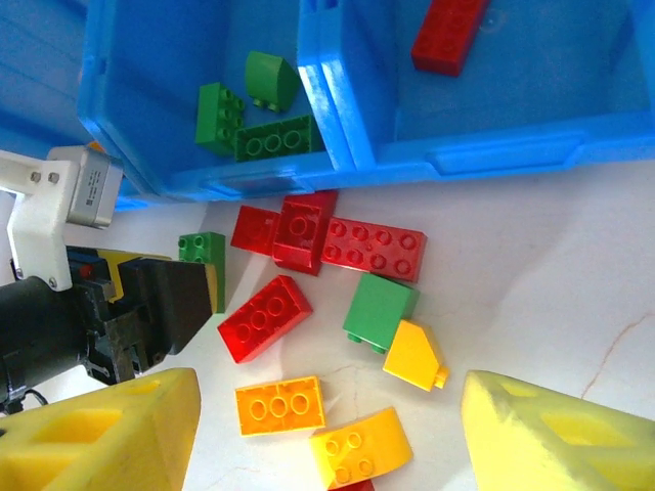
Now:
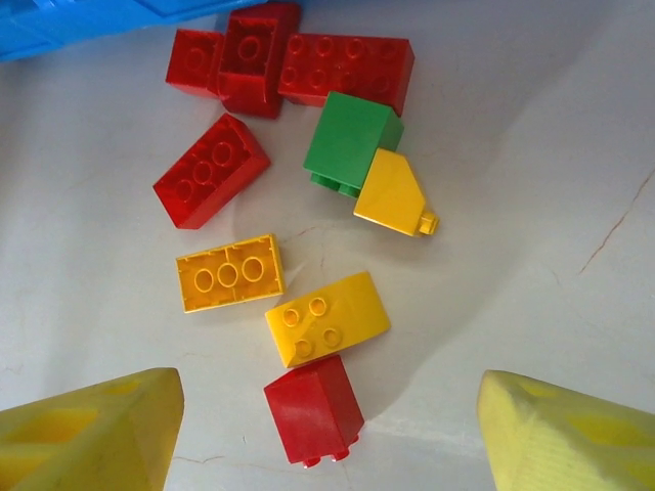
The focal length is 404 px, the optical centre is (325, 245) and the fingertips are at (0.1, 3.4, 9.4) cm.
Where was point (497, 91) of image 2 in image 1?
[492, 270]
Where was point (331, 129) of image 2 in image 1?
[364, 301]
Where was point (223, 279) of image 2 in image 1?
[274, 410]
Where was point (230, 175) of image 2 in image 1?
[282, 324]
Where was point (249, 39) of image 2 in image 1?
[298, 218]
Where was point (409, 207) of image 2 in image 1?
[426, 368]
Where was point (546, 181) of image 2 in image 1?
[534, 343]
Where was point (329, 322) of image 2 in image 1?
[363, 454]
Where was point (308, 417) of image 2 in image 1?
out of view
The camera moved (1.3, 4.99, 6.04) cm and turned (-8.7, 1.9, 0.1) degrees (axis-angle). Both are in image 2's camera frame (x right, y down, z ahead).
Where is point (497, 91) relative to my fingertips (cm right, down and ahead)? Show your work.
Same point in image 1: (492, 270)
Lens distortion: small
With the camera's turn undone = (492, 270) rotated by (8.7, -1.9, -0.1) degrees = (477, 208)
Shift in y = 208 - 91 = 117 px
Pixels from centre = 208 - 245 = -37 px
Depth = (focal length * move down - pixels from centre * move ahead) / shift = (404 * 4.99 - (-37) * 6.04) / 117 = (2015.96 - (-223.48)) / 117 = 2239.44 / 117 = 19.1 cm
Right of the camera = (x - centre x) * depth / focal length = (497 - 325) * 19.1 / 404 = 8.1 cm
Down from the camera = (y - centre y) * depth / focal length = (91 - 245) * 19.1 / 404 = -7.3 cm
Offset = (right, down, depth) - fingertips = (8.1, -7.3, 19.1) - (0.1, 3.4, 9.4) = (8.0, -10.7, 9.7) cm
Between the fingers? no
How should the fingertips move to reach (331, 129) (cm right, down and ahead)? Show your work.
Same point in image 1: (364, 301)
Lens distortion: small
With the camera's turn undone = (364, 301) rotated by (8.7, -1.9, -0.1) degrees = (350, 239)
Shift in y = 239 - 129 = 110 px
Pixels from centre = 239 - 245 = -6 px
Depth = (focal length * move down - pixels from centre * move ahead) / shift = (404 * 4.99 - (-6) * 6.04) / 110 = (2015.96 - (-36.24)) / 110 = 2052.2 / 110 = 18.7 cm
Right of the camera = (x - centre x) * depth / focal length = (331 - 325) * 18.7 / 404 = 0.3 cm
Down from the camera = (y - centre y) * depth / focal length = (129 - 245) * 18.7 / 404 = -5.4 cm
Offset = (right, down, depth) - fingertips = (0.3, -5.4, 18.7) - (0.1, 3.4, 9.4) = (0.2, -8.8, 9.3) cm
Between the fingers? no
